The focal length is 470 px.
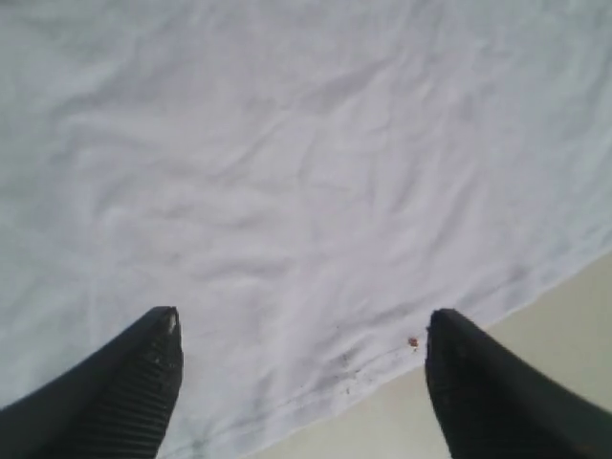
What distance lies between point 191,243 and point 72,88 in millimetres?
104

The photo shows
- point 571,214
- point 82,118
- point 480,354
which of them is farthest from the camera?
point 571,214

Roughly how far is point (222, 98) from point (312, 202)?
79 mm

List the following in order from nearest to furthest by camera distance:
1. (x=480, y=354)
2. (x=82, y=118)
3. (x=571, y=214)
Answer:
(x=480, y=354) → (x=82, y=118) → (x=571, y=214)

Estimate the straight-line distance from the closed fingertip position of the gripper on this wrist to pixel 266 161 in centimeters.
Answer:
16.8

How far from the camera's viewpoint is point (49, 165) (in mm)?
251

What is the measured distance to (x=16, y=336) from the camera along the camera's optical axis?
0.258 m

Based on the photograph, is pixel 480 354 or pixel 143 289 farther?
pixel 143 289

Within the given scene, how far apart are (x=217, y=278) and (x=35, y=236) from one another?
0.098 meters

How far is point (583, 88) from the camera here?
327 millimetres

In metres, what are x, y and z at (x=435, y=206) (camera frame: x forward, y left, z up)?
(0.305, -0.085, 0.002)

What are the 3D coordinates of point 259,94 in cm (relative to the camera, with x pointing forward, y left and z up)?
(27.2, 2.6, 6.6)

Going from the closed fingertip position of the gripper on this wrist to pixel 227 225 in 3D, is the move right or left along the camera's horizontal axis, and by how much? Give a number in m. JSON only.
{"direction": "left", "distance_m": 0.045}

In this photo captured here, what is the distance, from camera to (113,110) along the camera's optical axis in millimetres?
257

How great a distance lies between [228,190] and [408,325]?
146mm

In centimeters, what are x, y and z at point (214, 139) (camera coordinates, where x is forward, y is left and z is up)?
(26.9, 5.1, 4.0)

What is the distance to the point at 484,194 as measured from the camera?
1.034 feet

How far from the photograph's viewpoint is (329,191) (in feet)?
0.936

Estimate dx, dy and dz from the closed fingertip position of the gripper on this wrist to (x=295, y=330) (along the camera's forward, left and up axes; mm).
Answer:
(169, 5, -42)

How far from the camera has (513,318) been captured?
13.01 inches

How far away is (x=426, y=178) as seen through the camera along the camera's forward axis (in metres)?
0.301

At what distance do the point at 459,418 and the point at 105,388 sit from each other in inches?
2.76

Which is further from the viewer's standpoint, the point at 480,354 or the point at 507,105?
the point at 507,105

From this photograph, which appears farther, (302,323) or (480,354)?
(302,323)

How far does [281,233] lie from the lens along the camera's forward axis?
282mm

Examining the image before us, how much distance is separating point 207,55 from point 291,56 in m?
0.048

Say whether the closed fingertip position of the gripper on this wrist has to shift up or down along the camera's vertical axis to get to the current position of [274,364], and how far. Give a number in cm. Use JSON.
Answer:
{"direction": "down", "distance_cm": 6.3}
